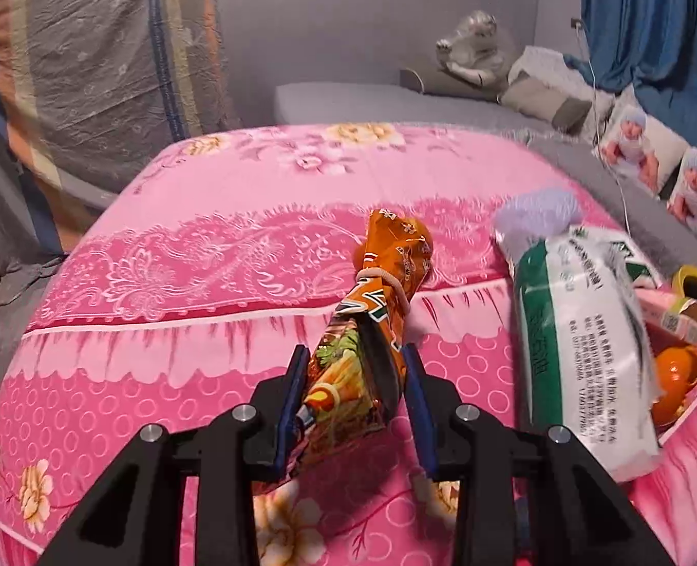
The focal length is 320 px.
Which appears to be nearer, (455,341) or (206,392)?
(206,392)

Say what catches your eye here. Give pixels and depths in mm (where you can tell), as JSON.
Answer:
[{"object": "orange snack bag", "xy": [373, 329], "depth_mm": 114}, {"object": "pink bedspread", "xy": [203, 272], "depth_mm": 237}, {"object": "white foam sleeve", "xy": [537, 211], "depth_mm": 231}, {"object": "pink carton", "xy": [676, 316]}]

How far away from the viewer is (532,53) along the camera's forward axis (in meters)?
1.412

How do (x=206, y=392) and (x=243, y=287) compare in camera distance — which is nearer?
(x=206, y=392)

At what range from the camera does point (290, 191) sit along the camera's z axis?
33.0cm

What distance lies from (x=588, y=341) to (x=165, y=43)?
1438 millimetres

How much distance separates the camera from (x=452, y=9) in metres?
1.370

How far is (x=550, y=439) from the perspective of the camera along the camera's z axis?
2.35 inches

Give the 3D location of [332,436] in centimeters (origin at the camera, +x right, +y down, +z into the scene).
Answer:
(-0.5, 4.8, 9.1)

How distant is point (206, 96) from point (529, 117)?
5.337ft

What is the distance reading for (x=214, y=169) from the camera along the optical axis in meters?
0.377

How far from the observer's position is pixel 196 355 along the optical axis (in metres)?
0.183

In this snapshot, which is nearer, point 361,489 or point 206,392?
point 361,489

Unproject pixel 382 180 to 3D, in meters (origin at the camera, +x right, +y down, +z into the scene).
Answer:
(0.040, -0.119, 0.353)

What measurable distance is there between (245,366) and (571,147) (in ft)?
4.950

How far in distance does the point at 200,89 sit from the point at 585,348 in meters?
1.396

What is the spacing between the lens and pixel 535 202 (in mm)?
238

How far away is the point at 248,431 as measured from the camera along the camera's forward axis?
0.070 meters
